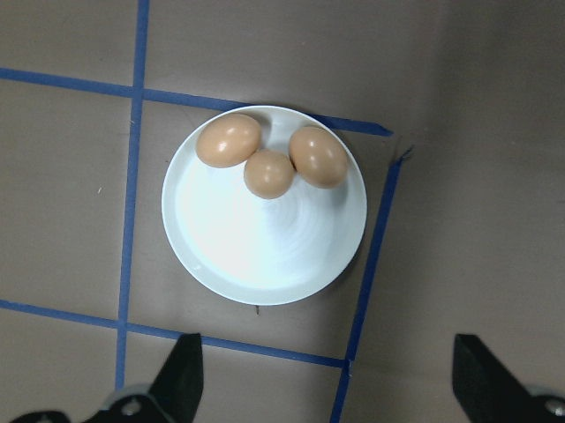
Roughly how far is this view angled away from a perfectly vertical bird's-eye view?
15°
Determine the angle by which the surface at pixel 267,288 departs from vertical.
78°
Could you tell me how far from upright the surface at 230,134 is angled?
71°
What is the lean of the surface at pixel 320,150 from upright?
73°
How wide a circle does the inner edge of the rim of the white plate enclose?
17 centimetres
